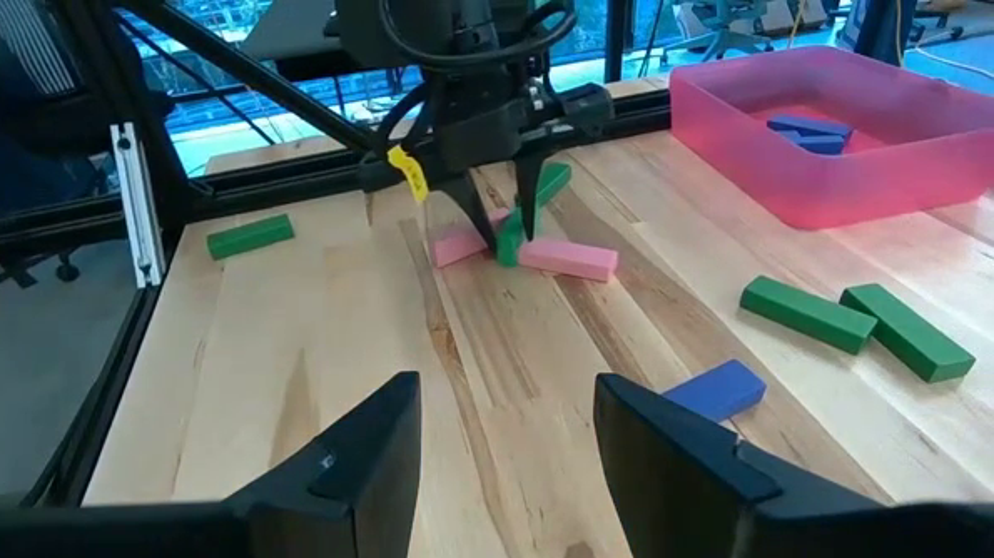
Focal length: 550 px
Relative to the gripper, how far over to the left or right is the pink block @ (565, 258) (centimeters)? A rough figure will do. Roughly 6 centimeters right for the pink block @ (565, 258).
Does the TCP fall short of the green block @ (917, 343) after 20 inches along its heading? no
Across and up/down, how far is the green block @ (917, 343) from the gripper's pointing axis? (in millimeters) The in-plane displacement from the gripper axis to the green block @ (917, 343) amounts to 248 millimeters right and 77 millimeters down.
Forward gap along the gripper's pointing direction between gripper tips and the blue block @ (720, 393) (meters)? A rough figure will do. Approximately 0.17 meters.
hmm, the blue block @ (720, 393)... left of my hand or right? Right, that's it.
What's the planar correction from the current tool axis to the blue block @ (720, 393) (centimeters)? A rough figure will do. The alignment correction needed for the blue block @ (720, 393) in the tool frame is 13 centimeters right and 10 centimeters down.
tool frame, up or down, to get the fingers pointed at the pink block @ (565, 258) In the gripper's frame, the vertical direction toward the pink block @ (565, 258) is down.
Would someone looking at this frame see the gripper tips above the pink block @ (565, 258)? No.
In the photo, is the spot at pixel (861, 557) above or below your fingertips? The spot at pixel (861, 557) appears below the fingertips in the photo.
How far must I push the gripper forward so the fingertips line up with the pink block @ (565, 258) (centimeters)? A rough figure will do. I'd say 30 centimeters.
